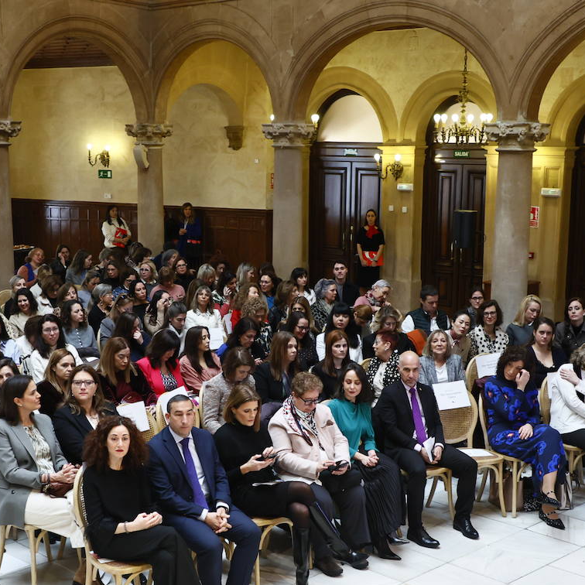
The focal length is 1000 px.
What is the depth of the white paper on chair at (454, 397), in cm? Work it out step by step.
Edges: (435, 397), (468, 392)
True span: about 23.7 cm
Apparent span = sqrt((468 - 435)^2 + (397 - 392)^2) = 33 px
Depth = focal length * true span / apparent span = 1000 * 23.7 / 33 = 718.2 cm
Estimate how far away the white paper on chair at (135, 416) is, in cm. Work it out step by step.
Edges: (116, 410), (146, 410)
True span: about 19.4 cm
Apparent span = 146 - 116 = 30 px
Depth = focal length * true span / apparent span = 1000 * 19.4 / 30 = 646.7 cm
